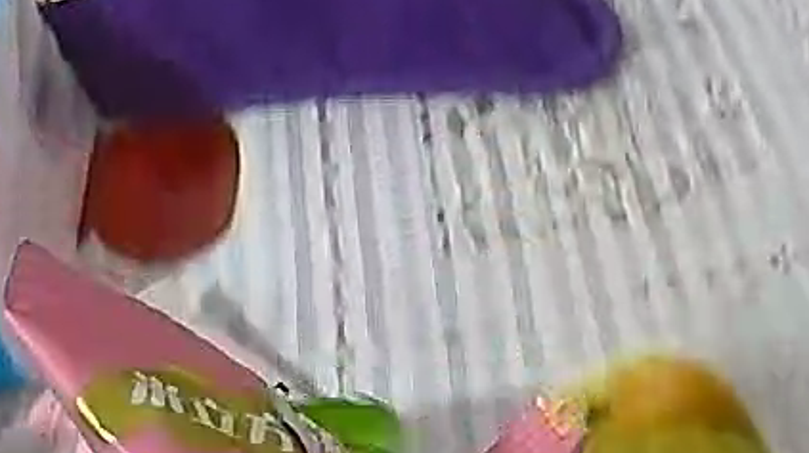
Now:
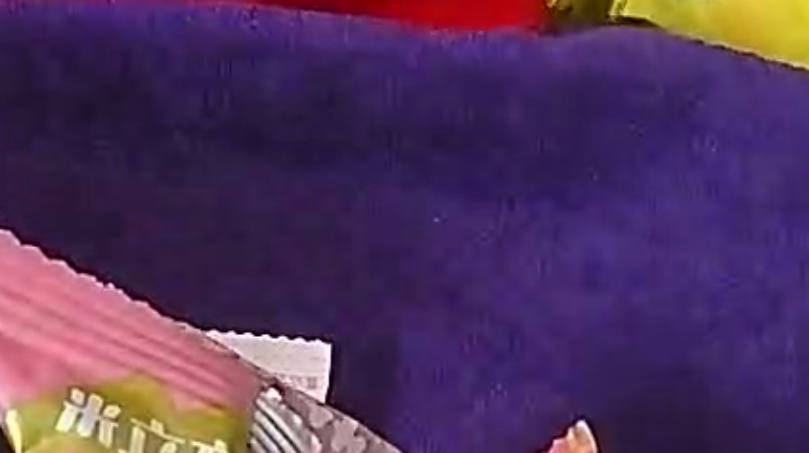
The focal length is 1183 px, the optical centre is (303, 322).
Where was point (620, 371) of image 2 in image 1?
out of view
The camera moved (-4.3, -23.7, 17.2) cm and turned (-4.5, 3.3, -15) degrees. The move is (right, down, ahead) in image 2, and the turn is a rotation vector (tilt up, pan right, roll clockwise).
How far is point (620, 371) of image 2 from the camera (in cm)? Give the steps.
Same point in image 1: out of view, so can't triangulate
Estimated depth: about 20.6 cm
